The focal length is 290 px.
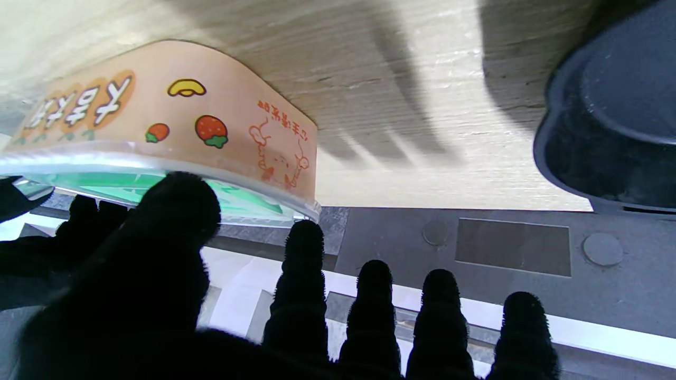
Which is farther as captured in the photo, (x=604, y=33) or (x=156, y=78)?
(x=156, y=78)

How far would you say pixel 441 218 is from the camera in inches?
15.62

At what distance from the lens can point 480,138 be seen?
16.9cm

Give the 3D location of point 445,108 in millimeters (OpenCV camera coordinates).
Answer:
(50, -41, 143)

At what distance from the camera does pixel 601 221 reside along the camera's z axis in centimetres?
32.4

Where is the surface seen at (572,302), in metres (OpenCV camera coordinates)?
(0.248, 0.121, 0.313)

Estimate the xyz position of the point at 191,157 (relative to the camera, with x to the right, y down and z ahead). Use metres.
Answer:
(-0.052, -0.012, 0.097)

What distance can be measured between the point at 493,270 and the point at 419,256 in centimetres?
9.0

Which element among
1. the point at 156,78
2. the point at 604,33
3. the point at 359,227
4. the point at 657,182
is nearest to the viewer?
the point at 604,33

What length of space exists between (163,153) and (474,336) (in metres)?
0.369

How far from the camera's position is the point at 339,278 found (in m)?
0.435

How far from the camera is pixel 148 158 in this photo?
0.093 m

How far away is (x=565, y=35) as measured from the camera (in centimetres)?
9.3

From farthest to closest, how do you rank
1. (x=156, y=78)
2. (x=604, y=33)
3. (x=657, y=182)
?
(x=657, y=182), (x=156, y=78), (x=604, y=33)

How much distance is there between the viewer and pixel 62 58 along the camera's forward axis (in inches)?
5.14

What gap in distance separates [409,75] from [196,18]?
8.4 centimetres

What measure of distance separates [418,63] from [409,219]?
0.319m

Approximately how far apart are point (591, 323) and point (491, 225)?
0.139 metres

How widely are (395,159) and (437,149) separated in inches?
1.33

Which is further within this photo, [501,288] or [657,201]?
[501,288]

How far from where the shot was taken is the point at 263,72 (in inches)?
5.03

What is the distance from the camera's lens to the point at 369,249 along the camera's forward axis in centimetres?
42.4

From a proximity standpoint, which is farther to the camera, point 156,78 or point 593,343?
point 593,343
